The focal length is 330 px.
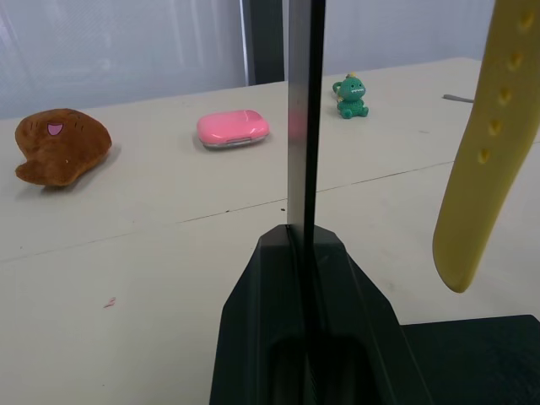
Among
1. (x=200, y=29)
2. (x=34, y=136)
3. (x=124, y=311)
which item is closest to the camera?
(x=124, y=311)

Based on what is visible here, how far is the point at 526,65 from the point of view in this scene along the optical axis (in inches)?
2.53

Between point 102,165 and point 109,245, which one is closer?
point 109,245

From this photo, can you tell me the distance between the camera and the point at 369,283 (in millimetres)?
69

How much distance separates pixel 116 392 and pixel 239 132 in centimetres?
26.7

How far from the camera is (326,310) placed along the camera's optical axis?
0.207 feet

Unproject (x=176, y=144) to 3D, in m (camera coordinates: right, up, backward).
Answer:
(-0.113, 0.070, -0.403)

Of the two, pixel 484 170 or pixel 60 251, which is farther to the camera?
pixel 60 251

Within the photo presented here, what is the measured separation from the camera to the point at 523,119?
0.219ft

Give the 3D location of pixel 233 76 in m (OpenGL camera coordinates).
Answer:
(-0.085, 0.292, -0.769)

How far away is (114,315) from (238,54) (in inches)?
27.29

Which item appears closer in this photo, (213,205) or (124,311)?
(124,311)

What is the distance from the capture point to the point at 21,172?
303mm

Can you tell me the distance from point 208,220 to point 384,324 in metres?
0.211

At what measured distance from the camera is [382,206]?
0.254 meters

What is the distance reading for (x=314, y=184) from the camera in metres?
0.068

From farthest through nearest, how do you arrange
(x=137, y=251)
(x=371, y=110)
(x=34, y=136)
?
(x=371, y=110) → (x=34, y=136) → (x=137, y=251)

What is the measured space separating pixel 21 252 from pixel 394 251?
0.267m

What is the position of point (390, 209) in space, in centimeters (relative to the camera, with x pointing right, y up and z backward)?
(9.0, -0.5, -24.9)

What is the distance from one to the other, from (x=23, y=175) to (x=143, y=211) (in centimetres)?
12.6

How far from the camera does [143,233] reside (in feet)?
0.835

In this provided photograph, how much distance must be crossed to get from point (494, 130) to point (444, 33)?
2.991 feet

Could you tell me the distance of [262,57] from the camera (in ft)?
2.394
